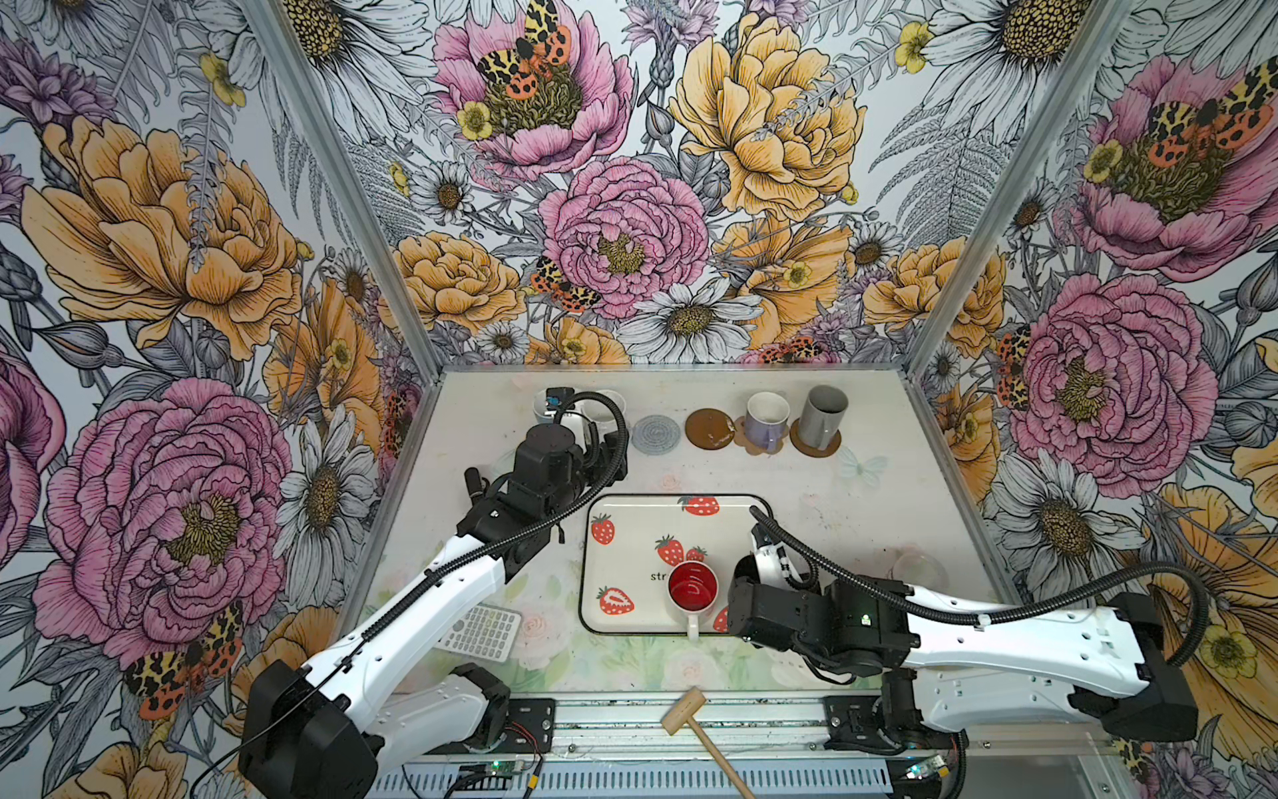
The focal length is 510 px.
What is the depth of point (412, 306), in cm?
113.9
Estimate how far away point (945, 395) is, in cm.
117.4
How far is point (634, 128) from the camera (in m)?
0.879
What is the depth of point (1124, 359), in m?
0.731
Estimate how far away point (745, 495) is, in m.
0.995
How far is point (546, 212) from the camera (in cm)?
98.4
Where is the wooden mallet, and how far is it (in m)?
(684, 711), 0.750 m
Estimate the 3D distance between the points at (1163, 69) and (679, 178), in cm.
68.6
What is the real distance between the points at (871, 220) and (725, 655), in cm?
85.7
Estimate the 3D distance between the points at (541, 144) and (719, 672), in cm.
94.1
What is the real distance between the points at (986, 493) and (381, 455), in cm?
124.7
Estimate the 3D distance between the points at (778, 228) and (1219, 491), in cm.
75.5
